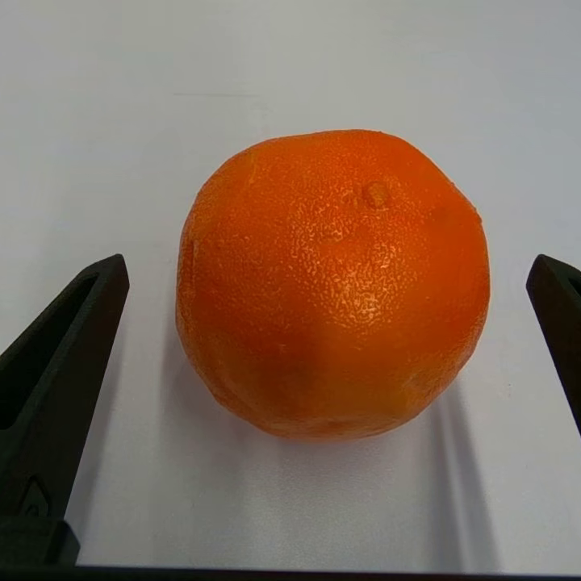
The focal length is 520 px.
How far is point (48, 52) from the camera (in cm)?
23.3
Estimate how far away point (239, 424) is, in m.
0.152
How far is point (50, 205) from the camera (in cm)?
18.8
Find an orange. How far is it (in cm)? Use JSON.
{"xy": [332, 269], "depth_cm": 10.0}
